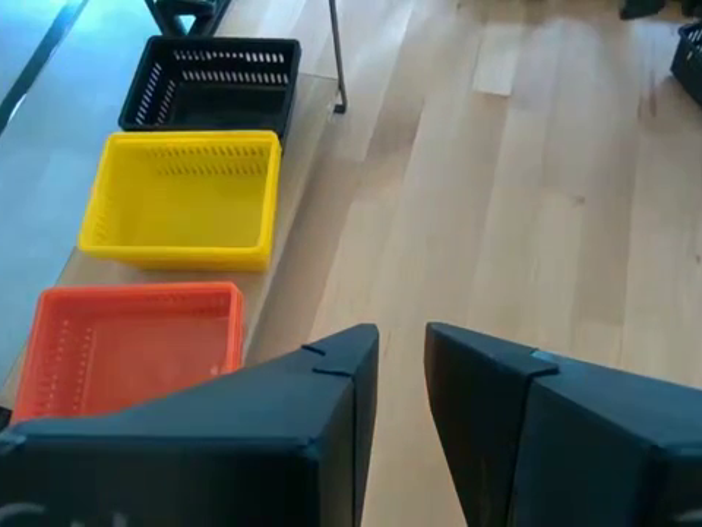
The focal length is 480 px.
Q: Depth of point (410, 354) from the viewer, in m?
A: Close to 0.440 m.
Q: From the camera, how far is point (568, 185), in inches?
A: Its depth is about 19.5 in.
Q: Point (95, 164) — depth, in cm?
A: I'd say 157.6 cm.
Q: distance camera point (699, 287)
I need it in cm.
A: Point (699, 287) sits about 44.1 cm away.
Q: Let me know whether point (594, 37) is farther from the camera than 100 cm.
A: Nope.
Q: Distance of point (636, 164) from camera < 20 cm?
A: Nope.
